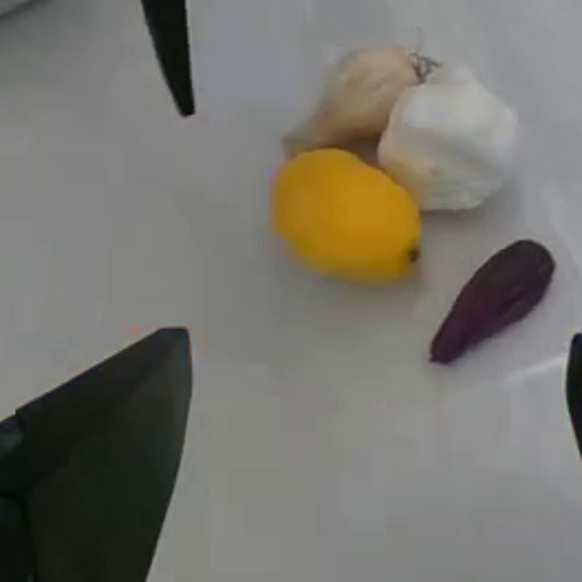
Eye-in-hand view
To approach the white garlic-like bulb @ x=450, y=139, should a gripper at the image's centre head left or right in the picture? Right
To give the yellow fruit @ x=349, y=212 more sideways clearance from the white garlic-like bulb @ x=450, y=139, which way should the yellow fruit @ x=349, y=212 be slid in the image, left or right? Left
